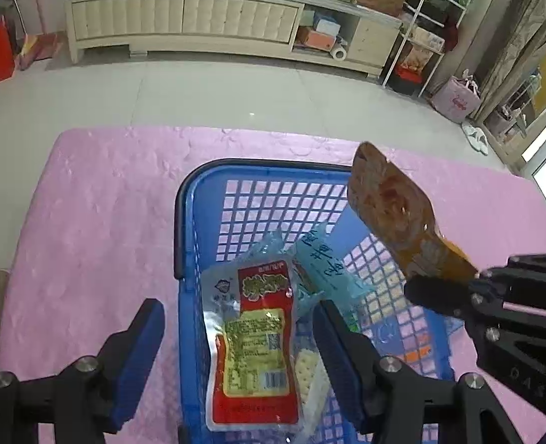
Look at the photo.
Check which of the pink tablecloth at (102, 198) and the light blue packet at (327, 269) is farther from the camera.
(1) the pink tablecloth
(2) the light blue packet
1
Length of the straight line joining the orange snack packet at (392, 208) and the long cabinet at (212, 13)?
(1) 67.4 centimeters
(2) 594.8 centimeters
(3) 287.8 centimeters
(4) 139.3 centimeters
4
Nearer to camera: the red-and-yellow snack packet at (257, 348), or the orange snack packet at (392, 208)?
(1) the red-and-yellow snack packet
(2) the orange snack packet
2
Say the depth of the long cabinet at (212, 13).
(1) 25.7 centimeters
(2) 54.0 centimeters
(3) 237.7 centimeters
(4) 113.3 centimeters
4
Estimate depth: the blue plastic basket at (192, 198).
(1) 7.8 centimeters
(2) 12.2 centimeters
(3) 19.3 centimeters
3
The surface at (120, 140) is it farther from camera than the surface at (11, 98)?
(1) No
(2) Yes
1
